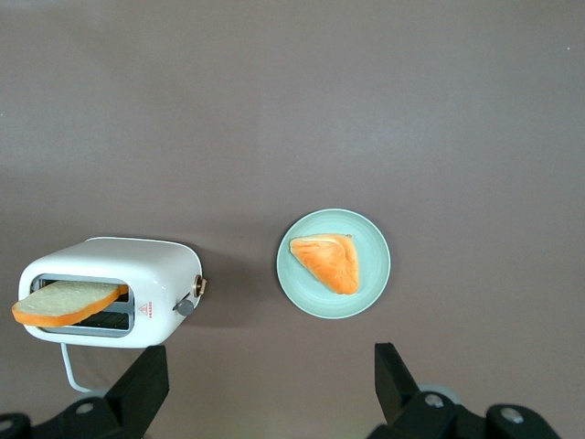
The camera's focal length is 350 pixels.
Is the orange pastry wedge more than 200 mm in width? No
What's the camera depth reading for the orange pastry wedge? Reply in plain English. The z-distance from the camera to the orange pastry wedge is 596 mm.
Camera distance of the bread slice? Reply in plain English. From the lens, the bread slice is about 448 mm away.
